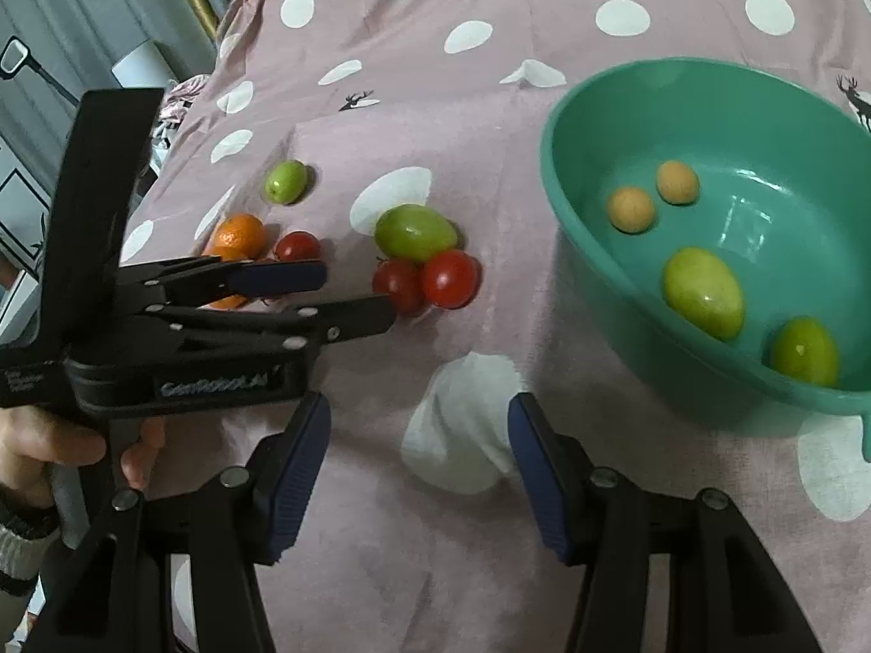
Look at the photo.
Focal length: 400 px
Q: If the green fruit at pixel column 701, row 289 gets towed away from the middle of the image, which side goes first, right or left?
A: right
Q: Tap the green fruit at pixel column 701, row 289 on its side nearest the red tomato at pixel column 451, row 277. Does it scoot right or left as the camera sees it?
A: right
